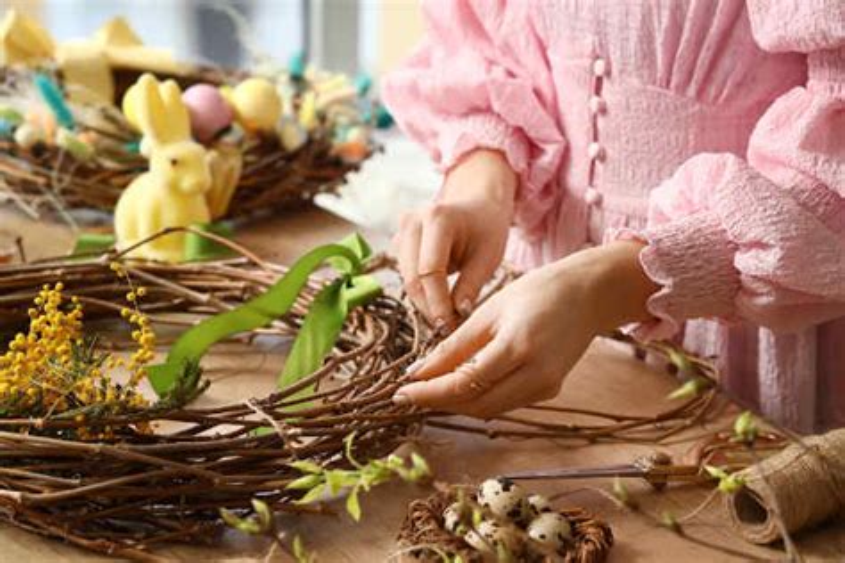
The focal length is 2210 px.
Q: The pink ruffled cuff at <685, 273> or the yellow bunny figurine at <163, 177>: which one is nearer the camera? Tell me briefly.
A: Going with the pink ruffled cuff.
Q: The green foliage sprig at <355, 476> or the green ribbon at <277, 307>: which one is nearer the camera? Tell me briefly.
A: Going with the green foliage sprig.
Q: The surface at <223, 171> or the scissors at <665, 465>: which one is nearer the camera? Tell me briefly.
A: Going with the scissors at <665, 465>.
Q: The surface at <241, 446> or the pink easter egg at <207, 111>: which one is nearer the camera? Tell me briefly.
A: Going with the surface at <241, 446>.
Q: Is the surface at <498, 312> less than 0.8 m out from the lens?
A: No
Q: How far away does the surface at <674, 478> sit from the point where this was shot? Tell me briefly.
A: Roughly 1.39 m from the viewpoint.
